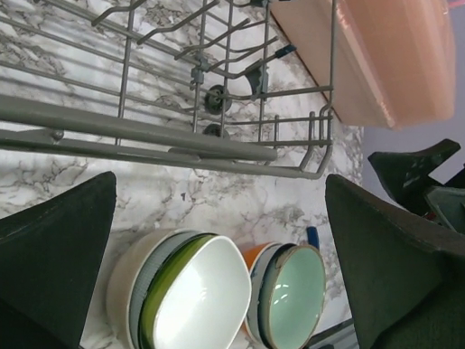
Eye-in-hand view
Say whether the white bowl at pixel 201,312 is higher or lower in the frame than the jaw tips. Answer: lower
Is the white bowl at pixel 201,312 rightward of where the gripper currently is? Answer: no
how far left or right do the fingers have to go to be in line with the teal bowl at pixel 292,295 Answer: right by 7.7 cm
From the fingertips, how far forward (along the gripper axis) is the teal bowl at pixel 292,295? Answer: around 5.0 cm
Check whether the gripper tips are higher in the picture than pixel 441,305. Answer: yes
